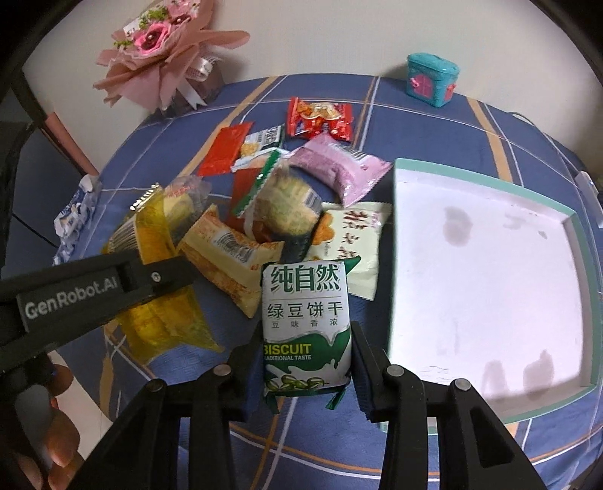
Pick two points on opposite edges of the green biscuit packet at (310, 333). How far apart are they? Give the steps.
Physical span ≈ 3.9 cm
Edge pixels: (263, 335), (350, 333)
Apparent span = √((350 - 263)² + (335 - 333)²) = 87 px
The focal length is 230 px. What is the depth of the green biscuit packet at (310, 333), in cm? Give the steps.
Depth = focal length · physical span / apparent span = 230 · 3.9 / 87 = 10.3 cm
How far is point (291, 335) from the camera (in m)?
0.097
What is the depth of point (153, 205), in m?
0.120
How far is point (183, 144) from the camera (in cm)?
32.7
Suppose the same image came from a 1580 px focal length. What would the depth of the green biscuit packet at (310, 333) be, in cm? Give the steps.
Depth = focal length · physical span / apparent span = 1580 · 3.9 / 87 = 70.8 cm
